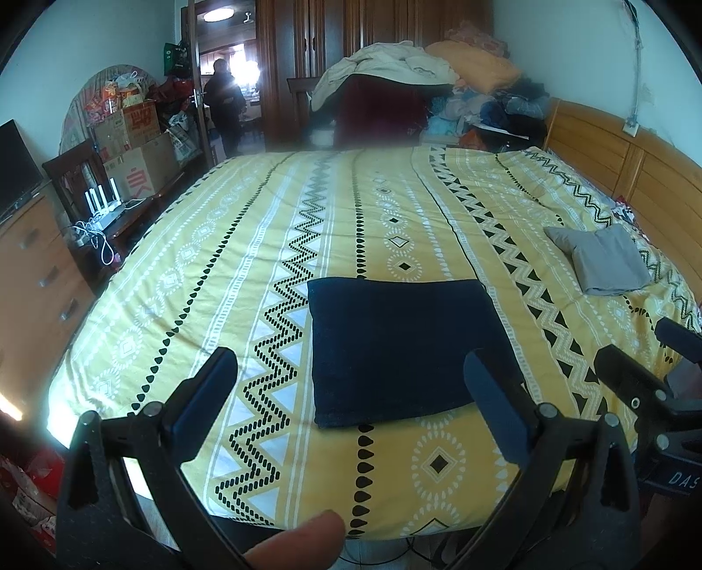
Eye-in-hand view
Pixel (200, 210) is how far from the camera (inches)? Approximately 29.6 inches.
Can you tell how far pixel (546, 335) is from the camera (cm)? Approximately 40.8 centimetres.
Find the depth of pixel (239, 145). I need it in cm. Approximately 205.6 centimetres.
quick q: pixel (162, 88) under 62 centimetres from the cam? No.
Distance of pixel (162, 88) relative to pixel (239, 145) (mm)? Approximately 929 millimetres.
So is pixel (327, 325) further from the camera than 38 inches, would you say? No.
